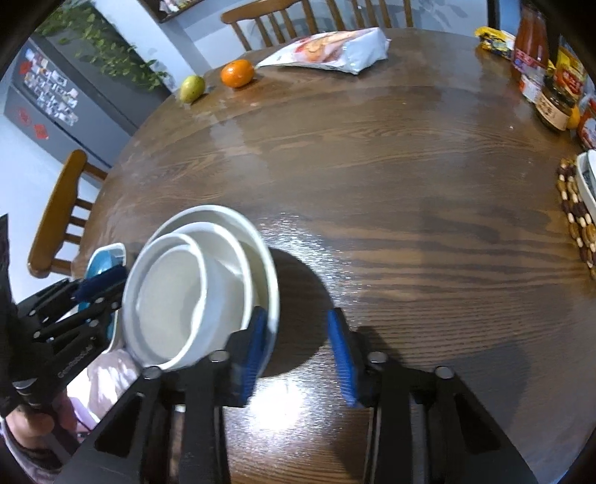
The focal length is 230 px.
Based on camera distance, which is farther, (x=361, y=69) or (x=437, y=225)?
(x=361, y=69)

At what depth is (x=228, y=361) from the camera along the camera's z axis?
0.076 metres

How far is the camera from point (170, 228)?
160 millimetres

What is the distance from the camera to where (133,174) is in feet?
1.170

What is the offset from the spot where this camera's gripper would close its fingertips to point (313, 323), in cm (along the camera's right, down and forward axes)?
(1.1, 1.2, 2.8)

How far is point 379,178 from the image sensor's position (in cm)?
17.9

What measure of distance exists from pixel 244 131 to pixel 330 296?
0.236 metres

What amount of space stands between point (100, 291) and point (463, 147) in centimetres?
34.7

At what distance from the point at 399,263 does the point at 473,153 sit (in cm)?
14.3

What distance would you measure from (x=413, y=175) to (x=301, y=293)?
0.137 metres

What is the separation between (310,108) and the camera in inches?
9.49

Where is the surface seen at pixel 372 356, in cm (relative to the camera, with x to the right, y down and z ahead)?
(3.0, 3.9, 8.0)

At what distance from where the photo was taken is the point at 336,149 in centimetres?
20.4

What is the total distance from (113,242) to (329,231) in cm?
35.1

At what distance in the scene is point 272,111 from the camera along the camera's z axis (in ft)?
0.860

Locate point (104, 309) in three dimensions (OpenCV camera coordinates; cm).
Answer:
(-13.7, 3.9, 11.9)

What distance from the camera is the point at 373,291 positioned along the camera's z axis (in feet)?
0.499

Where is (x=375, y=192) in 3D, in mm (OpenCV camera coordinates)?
(65, -51, 176)

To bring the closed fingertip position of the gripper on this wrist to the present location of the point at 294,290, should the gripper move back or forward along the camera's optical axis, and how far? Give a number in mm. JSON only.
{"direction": "forward", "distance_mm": 41}

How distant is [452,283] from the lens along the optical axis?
0.134 meters

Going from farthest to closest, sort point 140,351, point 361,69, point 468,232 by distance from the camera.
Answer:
point 361,69 → point 468,232 → point 140,351

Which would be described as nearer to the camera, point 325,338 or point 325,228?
point 325,338

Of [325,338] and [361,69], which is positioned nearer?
[325,338]

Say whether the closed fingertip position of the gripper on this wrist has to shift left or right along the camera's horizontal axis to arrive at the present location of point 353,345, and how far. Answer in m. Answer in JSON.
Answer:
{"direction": "right", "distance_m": 0.022}

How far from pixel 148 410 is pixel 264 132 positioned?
28.2 centimetres

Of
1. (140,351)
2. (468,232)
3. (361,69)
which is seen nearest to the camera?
(140,351)

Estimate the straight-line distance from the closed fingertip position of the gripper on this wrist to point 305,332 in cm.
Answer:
3.4
